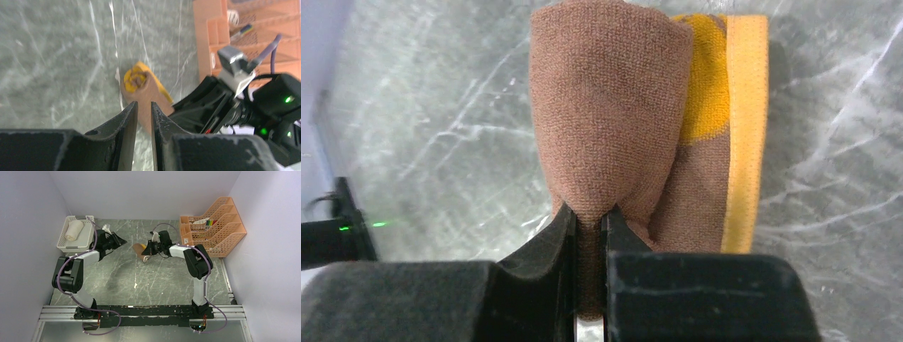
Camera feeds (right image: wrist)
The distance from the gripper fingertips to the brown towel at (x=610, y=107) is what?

Approximately 0.052 m.

